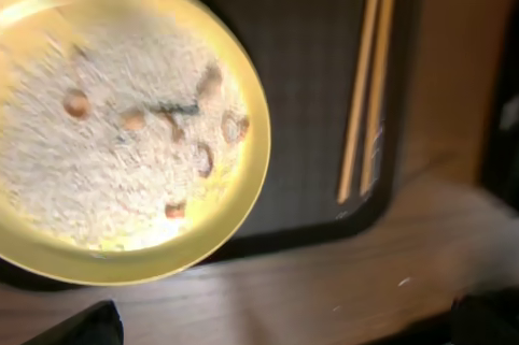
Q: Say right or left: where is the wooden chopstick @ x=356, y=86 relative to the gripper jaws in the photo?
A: right
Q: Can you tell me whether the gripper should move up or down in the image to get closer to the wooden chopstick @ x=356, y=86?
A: up
